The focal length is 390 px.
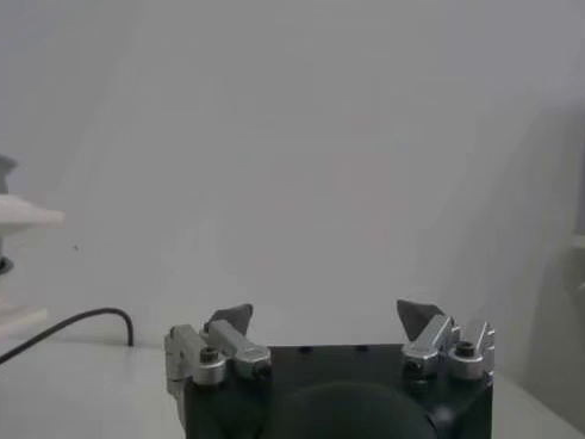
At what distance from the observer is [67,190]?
1.827 ft

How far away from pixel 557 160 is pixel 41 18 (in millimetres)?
786

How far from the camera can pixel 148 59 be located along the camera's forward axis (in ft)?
1.847

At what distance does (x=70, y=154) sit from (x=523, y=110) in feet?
2.200

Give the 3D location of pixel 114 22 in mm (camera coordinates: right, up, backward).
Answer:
(-246, 274, -563)

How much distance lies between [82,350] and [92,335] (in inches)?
1.20

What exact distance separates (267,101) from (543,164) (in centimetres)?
43.9

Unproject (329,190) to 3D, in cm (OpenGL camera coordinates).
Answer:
(5.5, 4.2, -57.3)

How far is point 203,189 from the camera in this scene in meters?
0.563

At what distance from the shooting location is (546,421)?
0.421 metres

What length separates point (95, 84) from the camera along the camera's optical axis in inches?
22.11

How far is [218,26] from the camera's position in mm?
566

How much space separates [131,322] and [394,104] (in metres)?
0.491

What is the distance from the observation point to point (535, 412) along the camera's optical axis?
445mm

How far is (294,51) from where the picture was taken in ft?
1.869

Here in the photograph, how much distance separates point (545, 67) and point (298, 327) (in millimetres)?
549

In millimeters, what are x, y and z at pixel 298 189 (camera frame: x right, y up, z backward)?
(10, 44, -570)

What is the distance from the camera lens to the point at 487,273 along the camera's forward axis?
0.589 m
